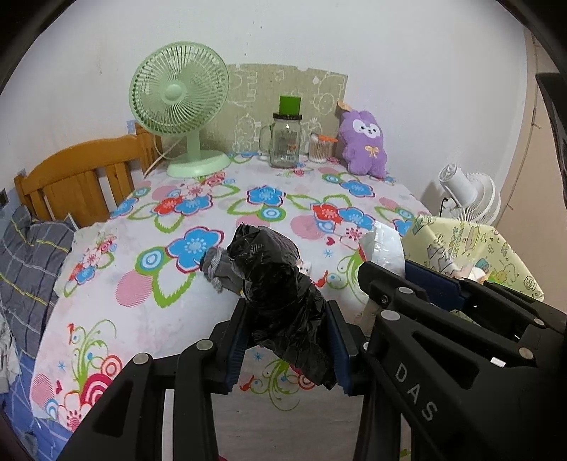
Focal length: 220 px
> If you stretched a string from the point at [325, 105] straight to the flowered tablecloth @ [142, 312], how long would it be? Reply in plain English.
That's roughly 26.2in.
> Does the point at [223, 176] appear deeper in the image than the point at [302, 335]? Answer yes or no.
Yes
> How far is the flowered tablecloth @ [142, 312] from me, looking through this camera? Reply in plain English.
Looks like 7.8in.
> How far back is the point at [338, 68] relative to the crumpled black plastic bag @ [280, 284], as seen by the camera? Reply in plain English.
14.4in.
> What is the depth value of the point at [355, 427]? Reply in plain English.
Around 5.2in.
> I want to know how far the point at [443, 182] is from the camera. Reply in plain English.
Around 23.6in.
